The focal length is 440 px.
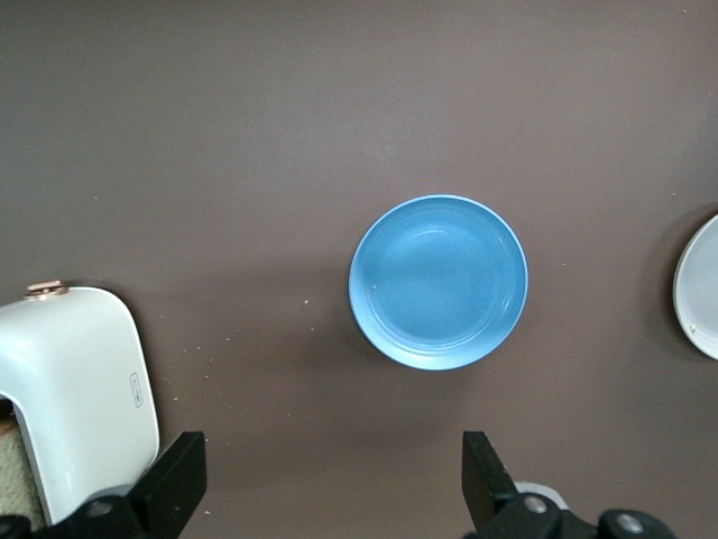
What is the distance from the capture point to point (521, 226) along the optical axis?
1.625 feet

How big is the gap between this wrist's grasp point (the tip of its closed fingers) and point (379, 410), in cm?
38.1

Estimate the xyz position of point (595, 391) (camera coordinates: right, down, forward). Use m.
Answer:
(0.287, 0.144, 0.533)

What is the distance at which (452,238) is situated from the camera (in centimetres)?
48.9

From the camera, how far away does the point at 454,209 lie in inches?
18.69

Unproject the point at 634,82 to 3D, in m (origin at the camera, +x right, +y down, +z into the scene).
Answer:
(0.297, -0.210, 0.472)

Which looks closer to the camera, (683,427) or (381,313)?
(381,313)

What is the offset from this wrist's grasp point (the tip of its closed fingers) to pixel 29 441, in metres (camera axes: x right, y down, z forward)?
(-0.260, 0.074, 0.186)

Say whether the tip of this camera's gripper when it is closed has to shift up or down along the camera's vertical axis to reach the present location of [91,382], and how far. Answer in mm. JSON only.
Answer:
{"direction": "down", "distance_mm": 37}

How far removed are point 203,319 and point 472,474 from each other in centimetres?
42.7

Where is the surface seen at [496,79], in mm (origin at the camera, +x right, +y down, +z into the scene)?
(144, -211, 467)

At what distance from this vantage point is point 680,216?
19.59 inches

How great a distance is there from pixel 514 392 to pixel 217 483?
1.268 feet

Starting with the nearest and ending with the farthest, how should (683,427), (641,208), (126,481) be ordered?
(126,481) < (641,208) < (683,427)

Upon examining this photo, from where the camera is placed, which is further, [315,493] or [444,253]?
[315,493]

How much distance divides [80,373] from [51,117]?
0.278 metres

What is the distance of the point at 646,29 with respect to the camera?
1.519 feet

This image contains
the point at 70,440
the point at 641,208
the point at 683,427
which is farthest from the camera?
the point at 683,427

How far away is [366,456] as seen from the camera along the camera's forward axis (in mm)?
540

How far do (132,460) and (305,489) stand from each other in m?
0.207

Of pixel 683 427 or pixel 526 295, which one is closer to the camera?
pixel 526 295

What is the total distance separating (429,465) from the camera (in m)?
0.545

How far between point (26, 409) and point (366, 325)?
1.028 ft

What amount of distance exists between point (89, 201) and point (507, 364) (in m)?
0.515

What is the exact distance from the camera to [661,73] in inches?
18.53

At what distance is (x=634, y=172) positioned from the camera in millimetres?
488

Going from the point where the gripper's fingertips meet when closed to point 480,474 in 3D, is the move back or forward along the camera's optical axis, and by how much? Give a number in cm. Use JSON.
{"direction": "back", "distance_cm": 4.0}
